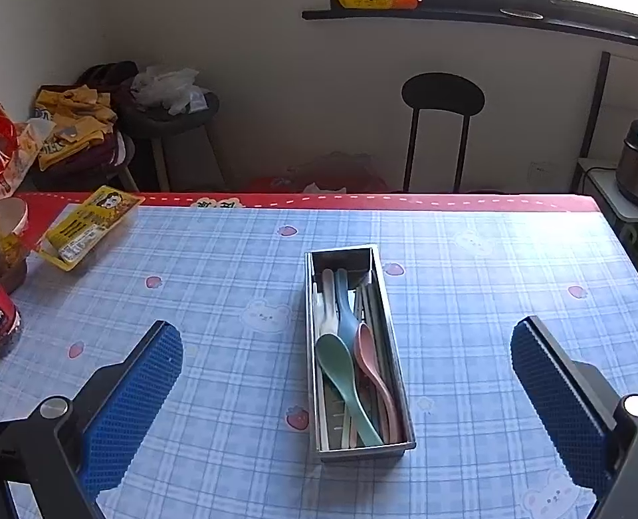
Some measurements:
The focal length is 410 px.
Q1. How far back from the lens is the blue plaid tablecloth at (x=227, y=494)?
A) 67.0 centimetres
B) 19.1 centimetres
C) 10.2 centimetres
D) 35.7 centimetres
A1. D

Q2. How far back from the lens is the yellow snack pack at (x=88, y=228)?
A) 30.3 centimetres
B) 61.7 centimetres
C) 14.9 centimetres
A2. B

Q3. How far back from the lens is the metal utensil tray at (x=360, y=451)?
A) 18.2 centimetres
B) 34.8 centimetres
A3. B

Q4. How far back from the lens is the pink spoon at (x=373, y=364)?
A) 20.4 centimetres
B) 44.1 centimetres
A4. B

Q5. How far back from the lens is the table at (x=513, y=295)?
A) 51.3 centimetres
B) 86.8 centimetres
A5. A

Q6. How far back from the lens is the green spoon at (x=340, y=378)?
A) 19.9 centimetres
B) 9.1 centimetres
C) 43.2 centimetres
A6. C

